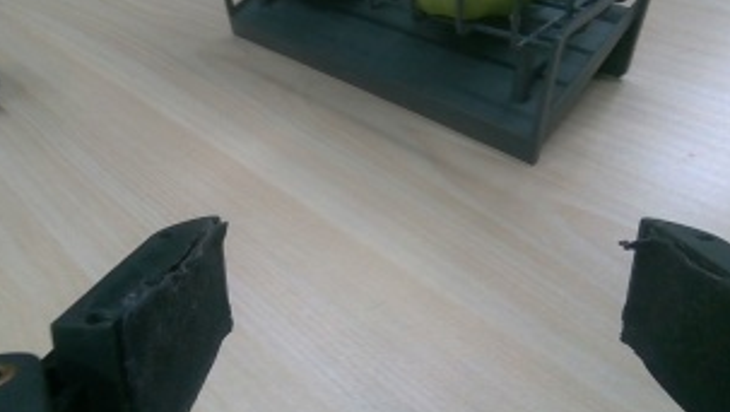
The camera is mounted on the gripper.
Depth reading at point (124, 184) in inches? Round it. Say it as you would aloud.
Answer:
Ten inches.
How far does the camera sit from the basket @ (434, 54) in inches? Round it. Say it as you would aloud.
Answer:
Eleven inches.
Work out how far point (384, 196) is from the camera's viewpoint. (Unit: inches) Round it. Say it as you would aloud.
Answer:
Nine inches.
What's the 3D distance the basket @ (434, 54) to point (124, 184) in inches? Round it. Say it as you would aloud.
Answer:
Six inches.
Point (336, 263) is how far from the camera in inches? Round it. Say it as you would aloud.
Answer:
Eight inches.
